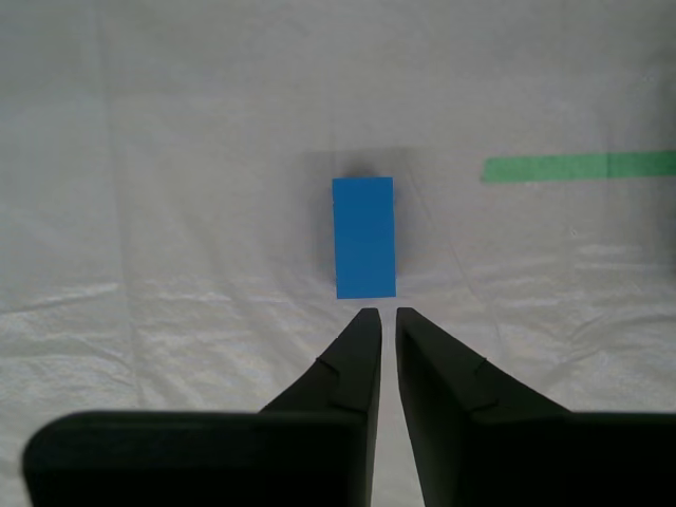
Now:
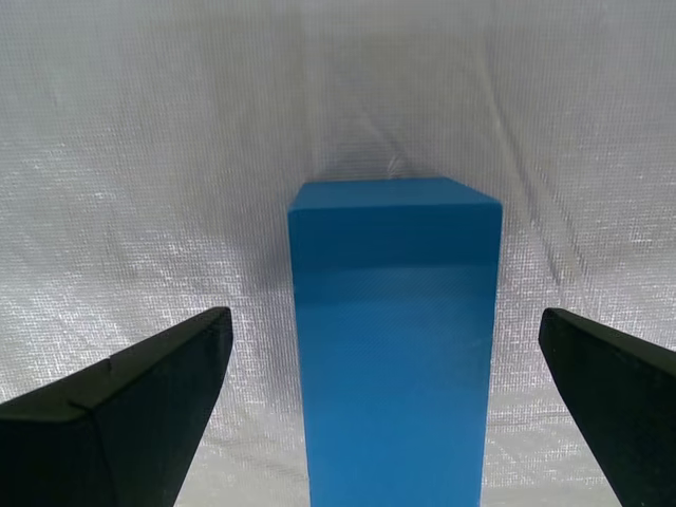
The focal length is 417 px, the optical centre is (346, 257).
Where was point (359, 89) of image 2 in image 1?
[353, 150]
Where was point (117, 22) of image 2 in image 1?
[273, 130]
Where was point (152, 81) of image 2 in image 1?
[283, 148]
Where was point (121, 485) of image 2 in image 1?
on the gripper
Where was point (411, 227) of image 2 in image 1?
[367, 184]
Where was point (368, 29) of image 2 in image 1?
[356, 131]
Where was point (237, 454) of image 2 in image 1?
[301, 300]
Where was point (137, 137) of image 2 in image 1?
[275, 167]
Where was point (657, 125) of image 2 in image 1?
[457, 161]
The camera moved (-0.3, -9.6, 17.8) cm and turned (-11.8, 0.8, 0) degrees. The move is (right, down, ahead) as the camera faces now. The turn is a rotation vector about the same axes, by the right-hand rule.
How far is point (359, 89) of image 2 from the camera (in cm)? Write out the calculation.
Match in image 1: (353, 150)
Lens distortion: small
Corrected for the turn = (353, 150) rotated by (11.8, -0.8, 0) degrees = (347, 52)
Parallax in y = 52 - 89 = -37 px
Pixels from centre = 52 - 257 = -205 px
Depth = (focal length * move down - pixels from centre * move ahead) / parallax = (417 * (-9.6) - (-205) * 17.8) / (-37) = (-4003.2 - (-3649)) / (-37) = -354.2 / (-37) = 9.6 cm
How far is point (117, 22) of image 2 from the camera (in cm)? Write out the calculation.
Match in image 1: (273, 130)
Lens distortion: small
Corrected for the turn = (273, 130) rotated by (11.8, -0.8, 0) degrees = (260, 28)
Parallax in x = 260 - 117 = 143 px
Pixels from centre = 260 - 346 = -86 px
Depth = (focal length * move right - pixels from centre * move ahead) / parallax = (417 * (-0.3) - (-86) * 17.8) / 143 = (-125.1 - (-1530.8)) / 143 = 1405.7 / 143 = 9.8 cm
